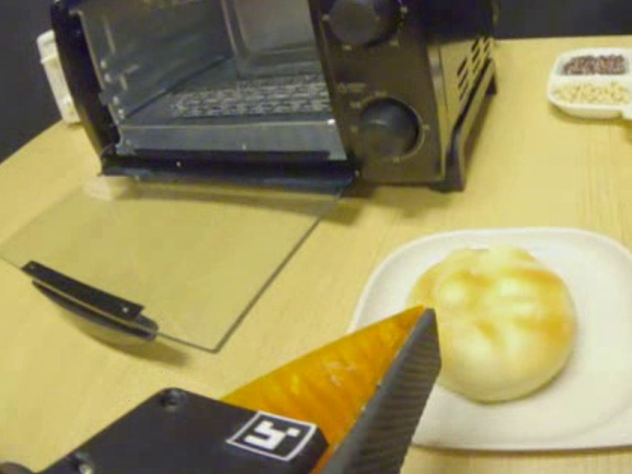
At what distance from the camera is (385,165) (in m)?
0.316

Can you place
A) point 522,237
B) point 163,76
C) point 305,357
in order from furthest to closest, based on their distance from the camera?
point 163,76
point 522,237
point 305,357

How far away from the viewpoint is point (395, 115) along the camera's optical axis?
277mm

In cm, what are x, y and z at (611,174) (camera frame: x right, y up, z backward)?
(19.0, 4.2, -26.6)

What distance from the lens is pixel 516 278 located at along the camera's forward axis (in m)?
0.181

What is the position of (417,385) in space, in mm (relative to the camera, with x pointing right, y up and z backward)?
(25, -50, -137)

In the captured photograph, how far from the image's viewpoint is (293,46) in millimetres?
506

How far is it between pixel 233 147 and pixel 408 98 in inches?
6.60

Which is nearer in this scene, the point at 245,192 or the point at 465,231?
the point at 465,231

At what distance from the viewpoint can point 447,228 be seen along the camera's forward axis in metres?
0.285

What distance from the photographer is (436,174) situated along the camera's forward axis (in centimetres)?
29.7

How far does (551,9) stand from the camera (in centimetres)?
56.1

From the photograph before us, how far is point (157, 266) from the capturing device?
34.7cm

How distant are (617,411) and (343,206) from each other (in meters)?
0.233

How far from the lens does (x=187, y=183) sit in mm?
433

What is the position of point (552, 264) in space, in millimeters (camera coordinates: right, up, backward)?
(118, -19, -224)

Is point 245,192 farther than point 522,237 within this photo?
Yes

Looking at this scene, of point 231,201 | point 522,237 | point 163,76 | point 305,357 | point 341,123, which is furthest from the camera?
point 163,76

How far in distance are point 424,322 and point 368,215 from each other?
0.177 meters

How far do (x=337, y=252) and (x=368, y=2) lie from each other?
0.165 m

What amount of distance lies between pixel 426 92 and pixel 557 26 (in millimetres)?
486

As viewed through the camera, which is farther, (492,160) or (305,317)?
(492,160)

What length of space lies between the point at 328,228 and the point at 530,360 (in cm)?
18.3
